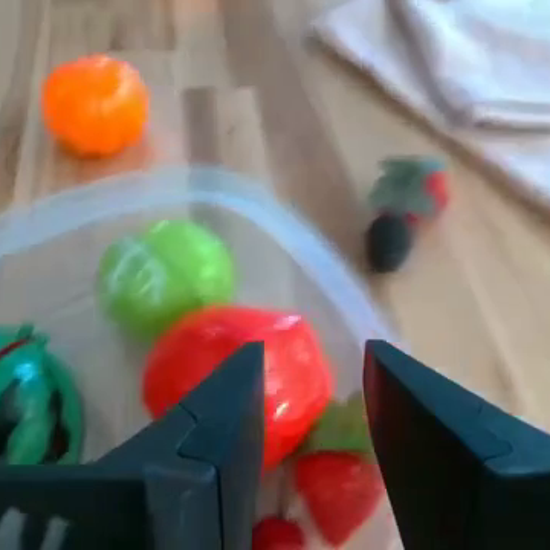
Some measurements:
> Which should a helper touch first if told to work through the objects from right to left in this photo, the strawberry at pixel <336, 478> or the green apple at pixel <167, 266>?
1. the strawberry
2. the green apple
1. the strawberry
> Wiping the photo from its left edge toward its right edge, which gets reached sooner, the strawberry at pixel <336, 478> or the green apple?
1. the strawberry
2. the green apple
2. the green apple
